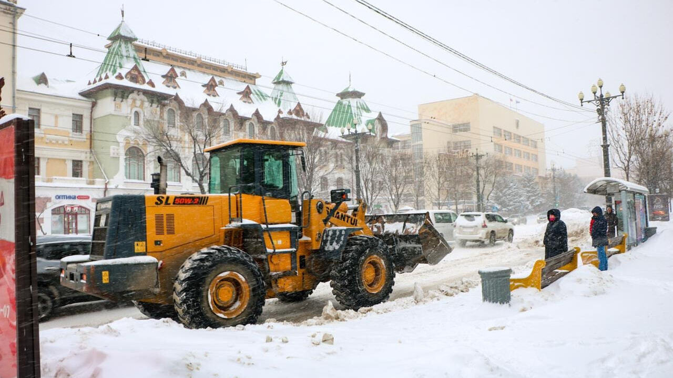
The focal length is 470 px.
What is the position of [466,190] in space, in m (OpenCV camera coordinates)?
(15.29, 0.19, 55.25)

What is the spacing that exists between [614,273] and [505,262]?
503 cm

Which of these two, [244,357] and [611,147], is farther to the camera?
[611,147]

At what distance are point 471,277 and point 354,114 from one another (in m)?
33.3

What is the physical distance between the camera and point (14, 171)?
9.10 feet

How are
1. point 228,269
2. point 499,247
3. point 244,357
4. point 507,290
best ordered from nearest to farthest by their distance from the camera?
point 244,357 → point 228,269 → point 507,290 → point 499,247

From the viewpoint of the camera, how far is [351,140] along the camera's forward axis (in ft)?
120

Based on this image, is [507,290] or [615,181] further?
[615,181]

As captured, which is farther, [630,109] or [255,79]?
[255,79]

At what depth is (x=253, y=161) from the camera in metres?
8.14

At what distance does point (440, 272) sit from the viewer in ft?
47.3

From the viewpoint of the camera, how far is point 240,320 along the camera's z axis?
269 inches

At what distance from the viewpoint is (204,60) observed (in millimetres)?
50594

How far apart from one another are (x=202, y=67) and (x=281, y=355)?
164 feet

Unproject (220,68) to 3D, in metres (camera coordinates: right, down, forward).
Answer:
(-12.91, -13.41, 52.12)

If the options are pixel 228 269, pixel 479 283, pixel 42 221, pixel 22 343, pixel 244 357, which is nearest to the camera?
pixel 22 343

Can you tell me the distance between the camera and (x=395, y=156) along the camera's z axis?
40438mm

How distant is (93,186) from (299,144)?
28.9 m

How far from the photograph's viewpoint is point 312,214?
880 centimetres

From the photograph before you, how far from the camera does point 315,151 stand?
29.2m

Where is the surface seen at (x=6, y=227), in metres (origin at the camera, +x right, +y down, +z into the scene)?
(-2.00, 0.24, 2.85)

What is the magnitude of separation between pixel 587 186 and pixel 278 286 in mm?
14453

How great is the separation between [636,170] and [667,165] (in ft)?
21.3
